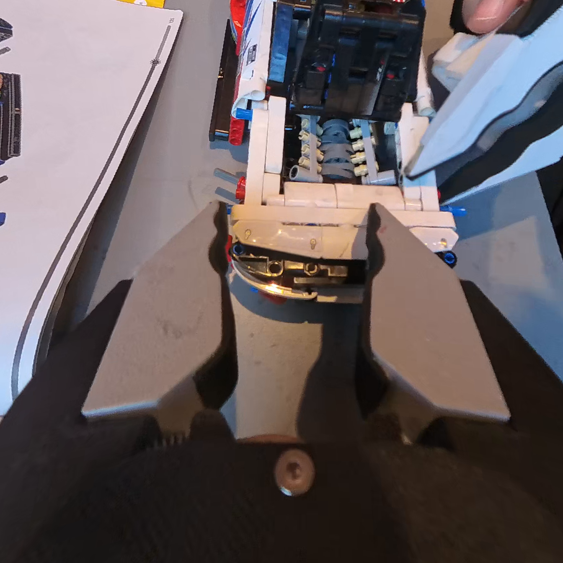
### Which is at less depth: the nearly bodied lego car at (336, 60) or the spot at (476, 390)?
the spot at (476, 390)

### Which is at less depth: the spot at (112, 345) or the spot at (192, 53)?
the spot at (112, 345)

### Which is at less depth: the spot at (82, 99) or the spot at (47, 231)?
the spot at (47, 231)

### How far is the spot at (56, 35) from me, looking through this camera, in centimeters?
20.1 cm

### distance from camera to the spot at (93, 107), in centimeters?
18.8 cm

### What is the true 3D distance from the nearly bodied lego car at (336, 60) to the spot at (112, 345), in centimeters?
13.3 cm

